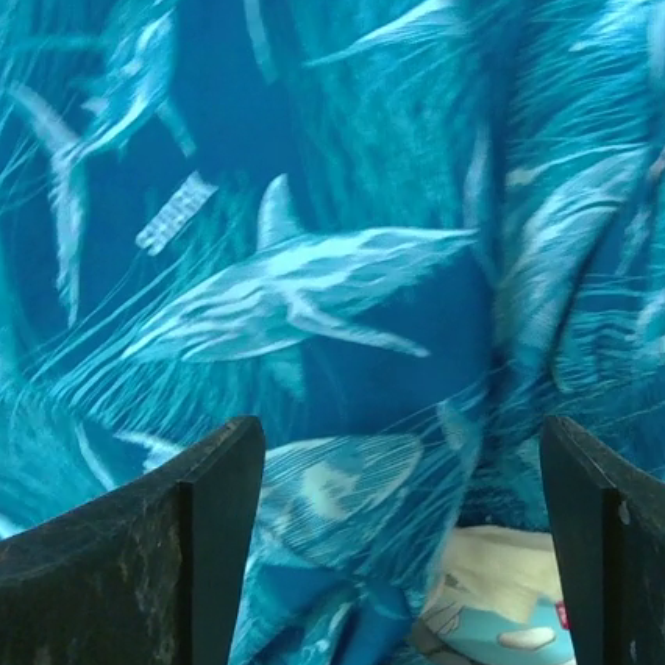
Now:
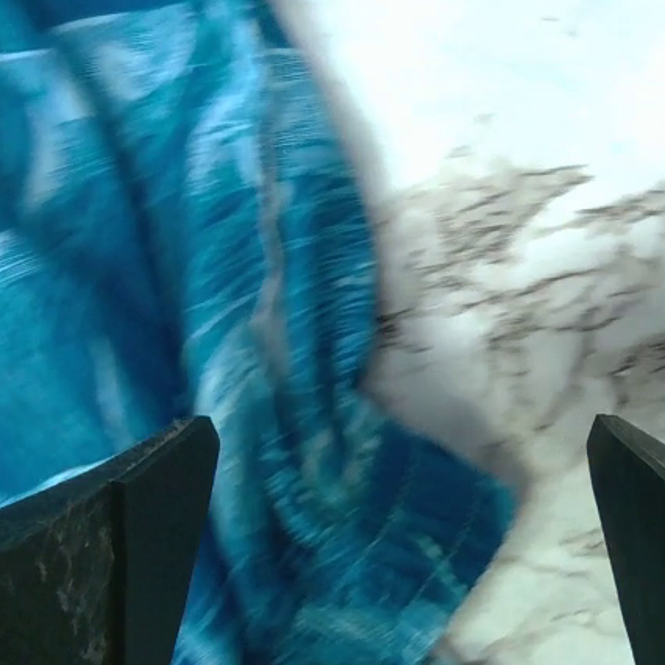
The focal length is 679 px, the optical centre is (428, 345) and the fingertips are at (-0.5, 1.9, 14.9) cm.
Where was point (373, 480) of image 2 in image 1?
out of view
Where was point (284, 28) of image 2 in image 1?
out of view
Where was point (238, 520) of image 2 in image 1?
[539, 335]
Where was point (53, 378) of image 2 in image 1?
[437, 140]
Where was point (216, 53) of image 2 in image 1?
out of view
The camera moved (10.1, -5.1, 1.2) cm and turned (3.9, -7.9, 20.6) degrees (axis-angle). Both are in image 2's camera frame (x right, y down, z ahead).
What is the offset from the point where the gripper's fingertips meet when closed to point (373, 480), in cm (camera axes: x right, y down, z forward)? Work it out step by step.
Match in image 1: out of view, so can't triangulate
Depth by eye ≈ 17.4 cm
Right of the camera = (x - centre x) * depth / focal length = (373 - 428) * 17.4 / 679 = -1.4 cm
Down from the camera = (y - centre y) * depth / focal length = (480 - 345) * 17.4 / 679 = 3.5 cm
From the fingertips = (right, down, depth) - fingertips = (-1.4, 3.5, 17.4) - (-0.5, 1.9, 14.9) = (-0.9, 1.6, 2.5) cm
Is that point where the fingertips would close? no
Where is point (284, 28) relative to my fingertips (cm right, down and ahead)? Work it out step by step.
Match in image 1: out of view, so can't triangulate
Depth by eye ≈ 17.9 cm
Right of the camera = (x - centre x) * depth / focal length = (284 - 428) * 17.9 / 679 = -3.8 cm
Down from the camera = (y - centre y) * depth / focal length = (28 - 345) * 17.9 / 679 = -8.4 cm
From the fingertips = (right, down, depth) - fingertips = (-3.8, -8.4, 17.9) - (-0.5, 1.9, 14.9) = (-3.3, -10.3, 3.0) cm
Is that point where the fingertips would close? no
